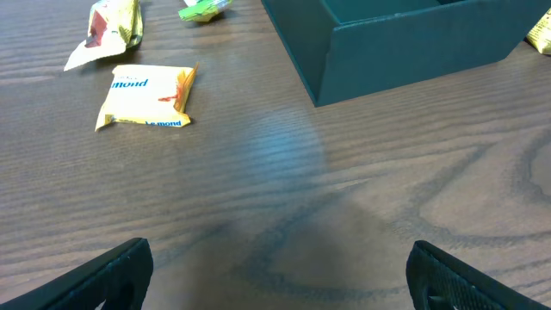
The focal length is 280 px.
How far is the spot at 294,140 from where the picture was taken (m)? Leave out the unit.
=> 0.225
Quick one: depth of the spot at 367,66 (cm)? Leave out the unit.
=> 21.2
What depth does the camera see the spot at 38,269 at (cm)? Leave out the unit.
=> 17.4
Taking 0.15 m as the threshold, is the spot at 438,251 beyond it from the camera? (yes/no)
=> no
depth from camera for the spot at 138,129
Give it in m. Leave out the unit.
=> 0.229
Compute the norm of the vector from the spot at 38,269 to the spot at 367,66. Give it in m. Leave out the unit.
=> 0.262
